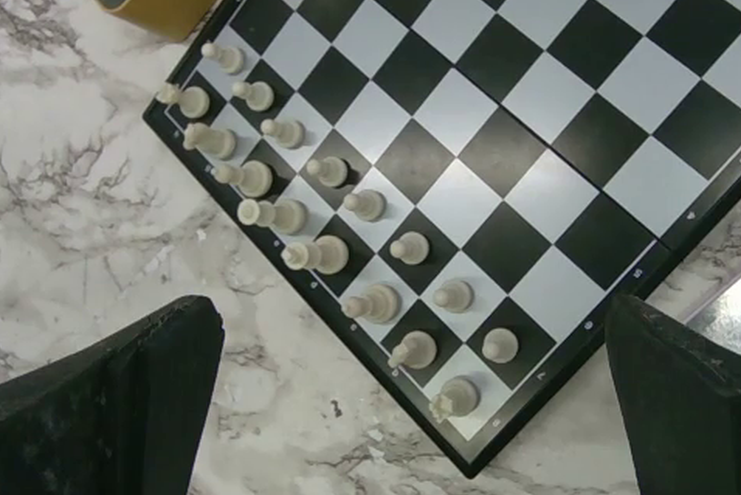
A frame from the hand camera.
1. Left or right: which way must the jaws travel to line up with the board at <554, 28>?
Right
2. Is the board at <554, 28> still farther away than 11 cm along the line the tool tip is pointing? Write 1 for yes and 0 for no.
1
